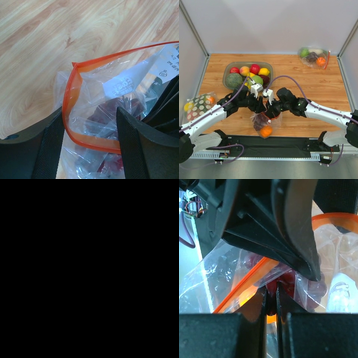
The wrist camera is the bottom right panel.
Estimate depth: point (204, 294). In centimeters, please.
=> Its depth is about 35.8 cm.
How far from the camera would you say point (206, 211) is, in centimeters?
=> I'd say 36.5 cm.
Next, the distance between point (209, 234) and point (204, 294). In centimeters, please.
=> Roughly 13.4 cm in a straight line.
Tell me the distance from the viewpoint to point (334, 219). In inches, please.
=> It's about 4.9 in away.
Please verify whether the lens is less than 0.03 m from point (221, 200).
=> No.
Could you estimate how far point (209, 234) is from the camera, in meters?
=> 0.359 m from the camera.
